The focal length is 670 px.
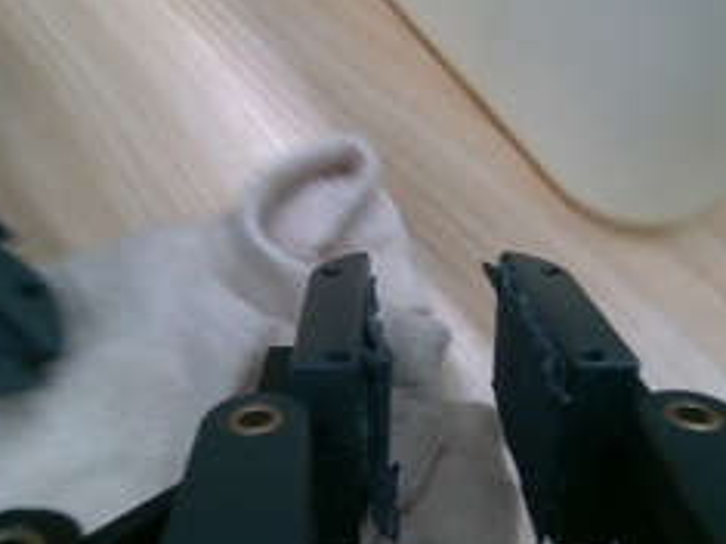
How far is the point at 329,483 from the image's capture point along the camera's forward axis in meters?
0.069

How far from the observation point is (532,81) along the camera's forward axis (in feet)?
0.485

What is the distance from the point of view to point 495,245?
154 millimetres

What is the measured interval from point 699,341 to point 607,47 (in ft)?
0.225

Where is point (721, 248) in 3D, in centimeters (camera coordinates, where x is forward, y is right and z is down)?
(16.0, 8.7, -0.6)

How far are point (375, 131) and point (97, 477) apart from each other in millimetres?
102

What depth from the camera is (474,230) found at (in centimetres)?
15.5

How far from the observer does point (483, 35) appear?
15.5cm

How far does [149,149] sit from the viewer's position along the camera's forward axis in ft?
0.513

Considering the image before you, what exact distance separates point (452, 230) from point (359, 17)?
0.071m

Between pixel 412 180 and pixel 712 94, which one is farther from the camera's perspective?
pixel 412 180

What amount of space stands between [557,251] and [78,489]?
109 mm

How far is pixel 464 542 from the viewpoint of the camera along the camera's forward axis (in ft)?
0.325

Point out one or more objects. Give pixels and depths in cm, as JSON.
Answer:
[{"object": "sock", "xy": [189, 310], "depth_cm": 10.6}]

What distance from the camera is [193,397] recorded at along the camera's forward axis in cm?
10.3

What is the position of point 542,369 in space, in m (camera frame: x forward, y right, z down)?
(0.072, 0.019, 0.010)

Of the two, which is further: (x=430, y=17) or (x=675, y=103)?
(x=430, y=17)
